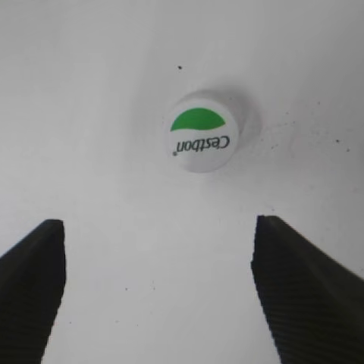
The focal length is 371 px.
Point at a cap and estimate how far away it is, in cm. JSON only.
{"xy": [202, 132], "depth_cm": 14.7}
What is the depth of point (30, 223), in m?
0.18
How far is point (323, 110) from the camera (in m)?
0.14
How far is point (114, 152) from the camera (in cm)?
16.5
